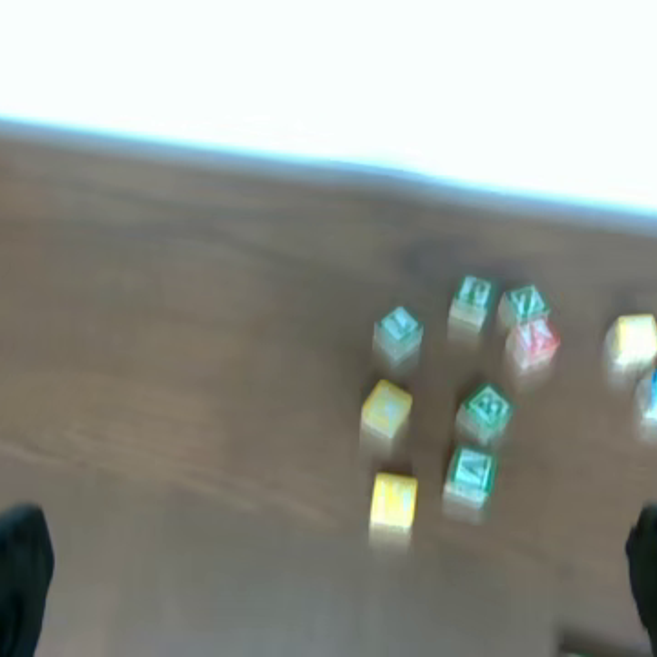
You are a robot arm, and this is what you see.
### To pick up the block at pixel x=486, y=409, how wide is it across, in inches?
1.7 in.

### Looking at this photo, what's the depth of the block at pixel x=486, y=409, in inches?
17.9 in.

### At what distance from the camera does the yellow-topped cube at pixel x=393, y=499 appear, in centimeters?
42.6 cm.

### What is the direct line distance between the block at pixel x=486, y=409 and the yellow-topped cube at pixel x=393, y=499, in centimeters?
10.0 cm.

